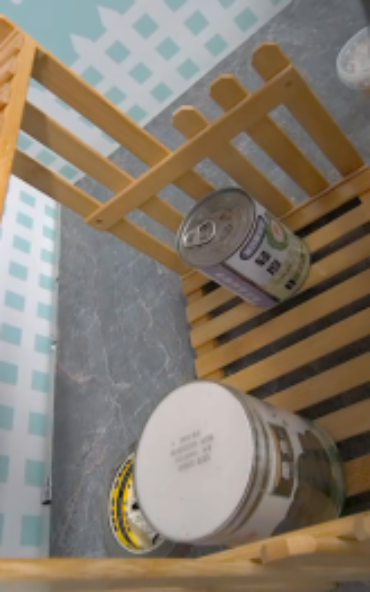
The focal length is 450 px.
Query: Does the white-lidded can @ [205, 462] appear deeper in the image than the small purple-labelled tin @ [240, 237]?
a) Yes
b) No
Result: b) No
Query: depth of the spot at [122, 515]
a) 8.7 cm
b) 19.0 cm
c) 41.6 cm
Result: c) 41.6 cm
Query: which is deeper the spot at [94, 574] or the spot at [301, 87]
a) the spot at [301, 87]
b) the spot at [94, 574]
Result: a) the spot at [301, 87]
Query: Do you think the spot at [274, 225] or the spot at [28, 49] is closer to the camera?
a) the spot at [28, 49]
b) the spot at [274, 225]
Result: a) the spot at [28, 49]
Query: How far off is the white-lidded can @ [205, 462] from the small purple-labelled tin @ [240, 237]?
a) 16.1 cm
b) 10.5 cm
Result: a) 16.1 cm
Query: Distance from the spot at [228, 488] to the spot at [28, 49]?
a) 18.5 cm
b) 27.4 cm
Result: b) 27.4 cm
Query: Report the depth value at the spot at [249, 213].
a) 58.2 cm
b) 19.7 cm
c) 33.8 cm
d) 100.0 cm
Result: c) 33.8 cm
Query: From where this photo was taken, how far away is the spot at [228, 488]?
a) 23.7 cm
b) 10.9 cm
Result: a) 23.7 cm
